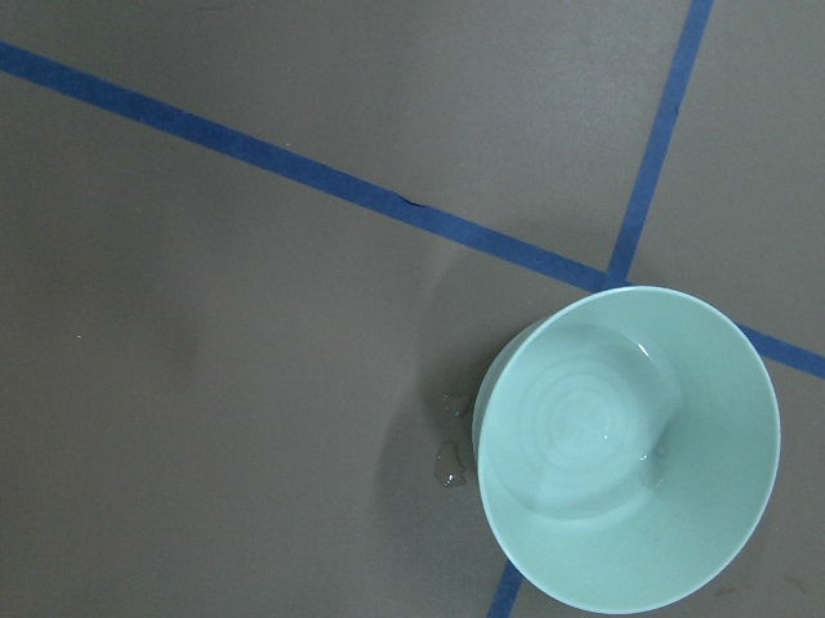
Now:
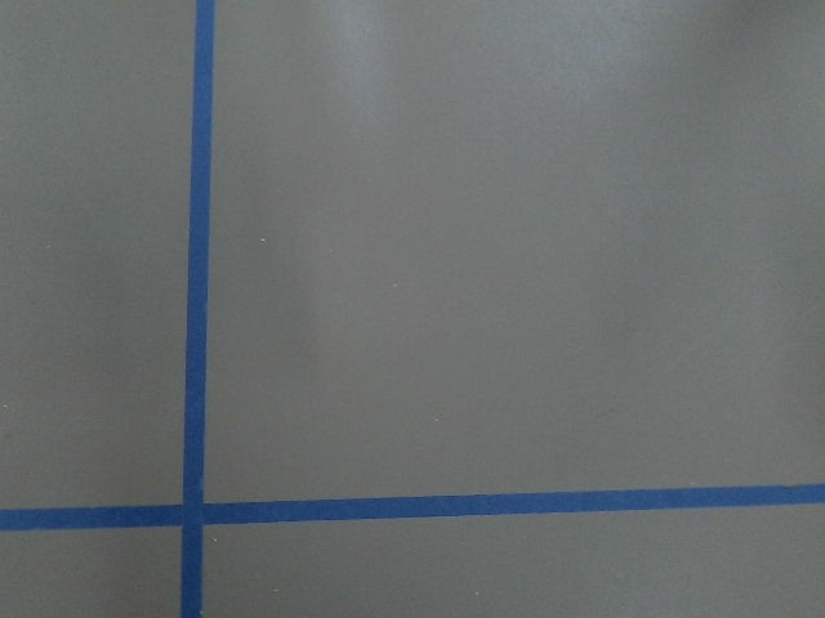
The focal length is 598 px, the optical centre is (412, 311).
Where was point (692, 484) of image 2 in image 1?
[286, 143]
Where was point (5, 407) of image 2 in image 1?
out of view
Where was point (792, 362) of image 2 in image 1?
[481, 54]
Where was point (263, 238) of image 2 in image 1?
out of view
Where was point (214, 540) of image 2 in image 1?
out of view
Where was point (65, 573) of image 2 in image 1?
out of view
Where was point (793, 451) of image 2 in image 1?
[434, 159]
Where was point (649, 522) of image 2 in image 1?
[208, 163]
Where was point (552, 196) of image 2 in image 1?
out of view
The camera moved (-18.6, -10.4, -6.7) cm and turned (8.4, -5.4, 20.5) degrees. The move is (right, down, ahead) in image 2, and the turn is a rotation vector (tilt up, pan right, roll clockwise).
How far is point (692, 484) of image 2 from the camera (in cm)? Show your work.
Same point in image 1: (286, 143)
Lens distortion: small
Without the rotation = (286, 143) rotated by (-8.4, 5.4, -20.5) degrees = (312, 277)
Parallax in x = 312 - 692 = -380 px
Pixels from centre = 312 - 412 = -100 px
Depth = (focal length * move right - pixels from centre * move ahead) / parallax = (598 * (-18.6) - (-100) * (-6.7)) / (-380) = (-11122.8 - 670) / (-380) = -11792.8 / (-380) = 31.0 cm
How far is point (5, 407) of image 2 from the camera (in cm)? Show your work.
Same point in image 1: out of view, so can't triangulate
Depth by eye ~ 29.1 cm
